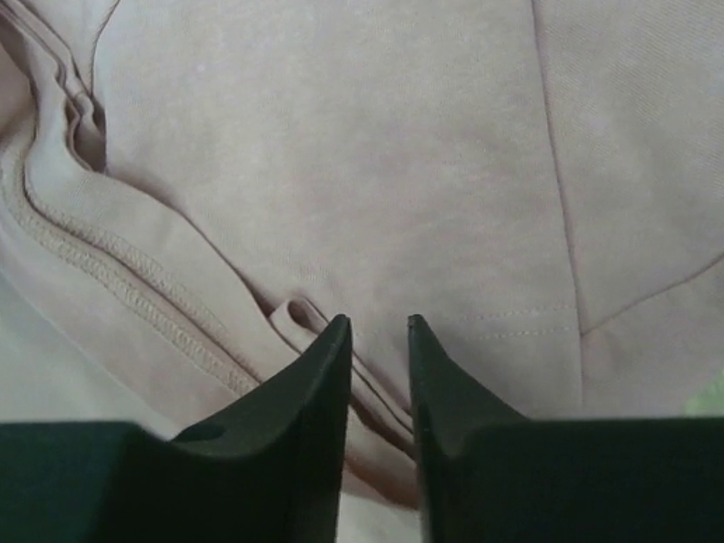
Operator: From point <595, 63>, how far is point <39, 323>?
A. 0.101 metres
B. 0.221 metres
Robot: B
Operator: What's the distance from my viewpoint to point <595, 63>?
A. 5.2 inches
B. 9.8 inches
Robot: A
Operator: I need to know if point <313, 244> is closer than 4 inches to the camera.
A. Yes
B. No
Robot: B
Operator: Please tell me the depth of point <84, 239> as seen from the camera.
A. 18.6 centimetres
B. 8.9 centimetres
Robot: A
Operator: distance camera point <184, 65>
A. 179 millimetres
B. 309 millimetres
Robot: A
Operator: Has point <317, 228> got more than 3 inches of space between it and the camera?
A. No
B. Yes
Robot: B
